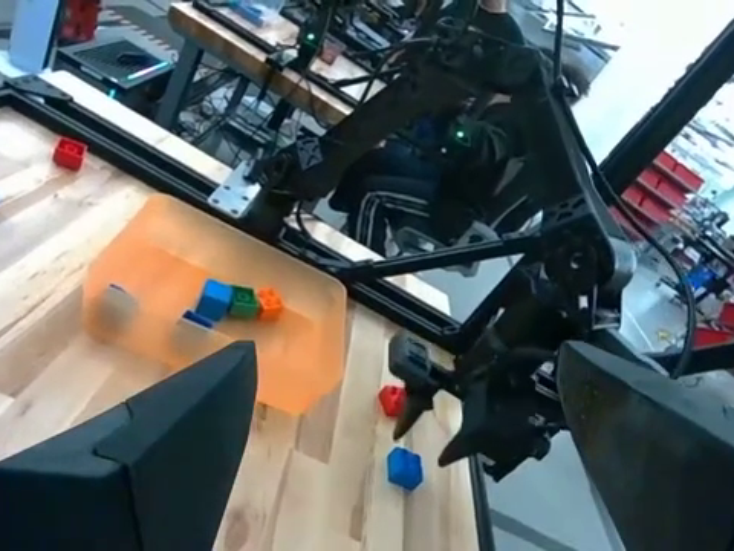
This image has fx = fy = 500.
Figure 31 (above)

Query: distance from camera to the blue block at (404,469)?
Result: The blue block at (404,469) sits about 51.7 centimetres away.
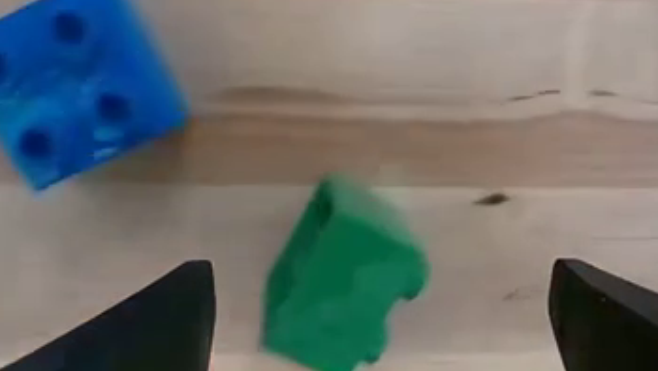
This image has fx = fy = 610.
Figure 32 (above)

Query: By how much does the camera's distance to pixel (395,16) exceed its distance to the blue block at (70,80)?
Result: About 2.3 centimetres.
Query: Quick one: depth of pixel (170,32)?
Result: 13.4 centimetres or so.
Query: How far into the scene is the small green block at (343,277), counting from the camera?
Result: Estimated at 11.7 centimetres.
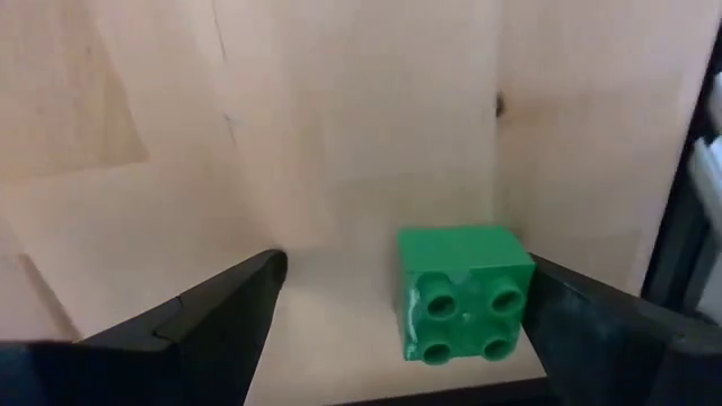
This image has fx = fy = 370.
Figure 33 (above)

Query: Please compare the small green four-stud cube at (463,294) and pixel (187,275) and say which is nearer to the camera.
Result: It looks like the small green four-stud cube at (463,294) is nearer.
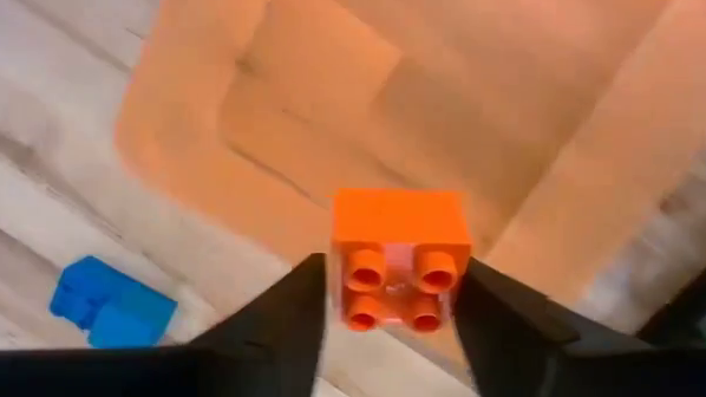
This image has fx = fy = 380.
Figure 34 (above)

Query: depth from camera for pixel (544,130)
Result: That's 19.5 centimetres.
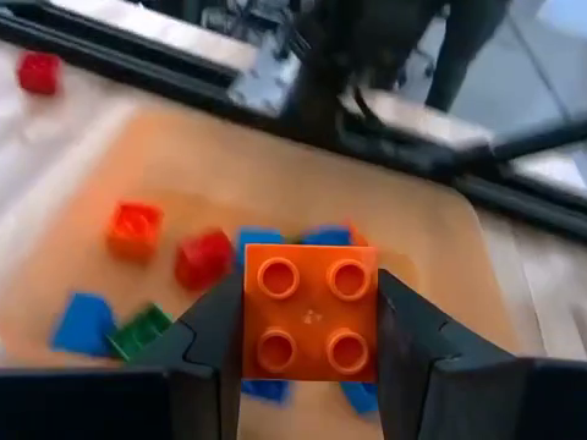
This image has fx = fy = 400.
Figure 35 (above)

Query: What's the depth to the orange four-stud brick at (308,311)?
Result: It's 9.2 centimetres away.
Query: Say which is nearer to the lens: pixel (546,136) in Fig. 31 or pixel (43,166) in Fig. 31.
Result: Going with pixel (546,136) in Fig. 31.
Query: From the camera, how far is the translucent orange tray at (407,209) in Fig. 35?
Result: It's about 32.1 centimetres away.
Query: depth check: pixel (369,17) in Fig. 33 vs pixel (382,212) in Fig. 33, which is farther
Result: Pixel (382,212) in Fig. 33 is farther.
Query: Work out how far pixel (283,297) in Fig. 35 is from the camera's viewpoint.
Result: Estimated at 9.0 centimetres.
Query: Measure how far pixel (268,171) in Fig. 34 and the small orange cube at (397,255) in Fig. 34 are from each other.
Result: The distance is about 14.2 centimetres.
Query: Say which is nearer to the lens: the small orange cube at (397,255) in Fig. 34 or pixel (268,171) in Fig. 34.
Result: Going with the small orange cube at (397,255) in Fig. 34.
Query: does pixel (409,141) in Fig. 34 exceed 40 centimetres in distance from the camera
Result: nope
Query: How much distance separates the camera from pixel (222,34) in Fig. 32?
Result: Looks like 13.5 centimetres.
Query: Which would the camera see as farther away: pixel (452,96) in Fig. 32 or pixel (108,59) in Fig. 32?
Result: Pixel (452,96) in Fig. 32.
